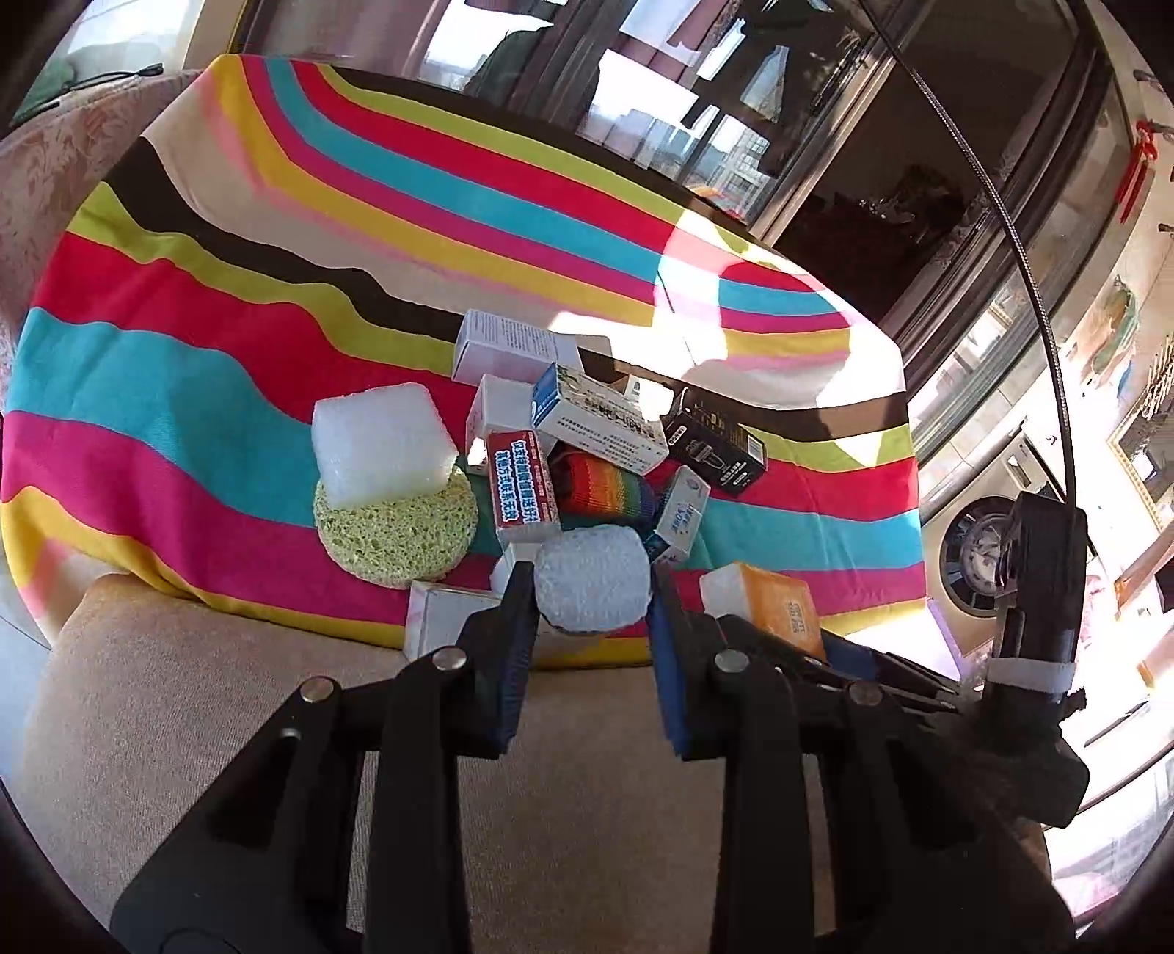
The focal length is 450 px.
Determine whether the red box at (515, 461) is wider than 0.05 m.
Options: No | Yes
No
